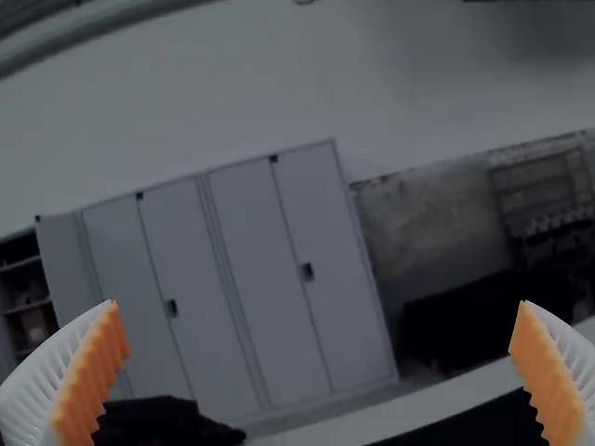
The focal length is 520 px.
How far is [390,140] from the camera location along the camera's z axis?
3.753 meters

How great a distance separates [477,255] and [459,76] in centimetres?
148.0

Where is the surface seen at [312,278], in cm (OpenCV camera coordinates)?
(-8.1, 31.7, 354.0)

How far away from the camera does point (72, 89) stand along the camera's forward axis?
10.097 feet

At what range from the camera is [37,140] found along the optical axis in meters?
3.036

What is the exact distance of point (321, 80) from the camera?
341.9cm

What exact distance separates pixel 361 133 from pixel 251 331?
63.83 inches

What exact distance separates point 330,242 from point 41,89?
7.954ft

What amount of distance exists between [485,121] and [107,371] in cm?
414.5

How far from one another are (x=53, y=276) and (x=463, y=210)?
10.290 feet

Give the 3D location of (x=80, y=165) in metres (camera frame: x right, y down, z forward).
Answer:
(-1.670, -0.454, 3.115)

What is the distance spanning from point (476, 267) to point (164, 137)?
264.6 centimetres

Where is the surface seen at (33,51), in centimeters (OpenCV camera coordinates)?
(-214.1, -132.7, 293.2)

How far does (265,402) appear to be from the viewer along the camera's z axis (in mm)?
3497

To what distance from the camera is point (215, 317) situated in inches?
136.40

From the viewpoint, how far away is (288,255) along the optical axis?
3513mm

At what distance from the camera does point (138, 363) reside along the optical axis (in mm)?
3398

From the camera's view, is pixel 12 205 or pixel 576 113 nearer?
pixel 12 205

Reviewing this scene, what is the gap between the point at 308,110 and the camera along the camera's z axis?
11.190 ft
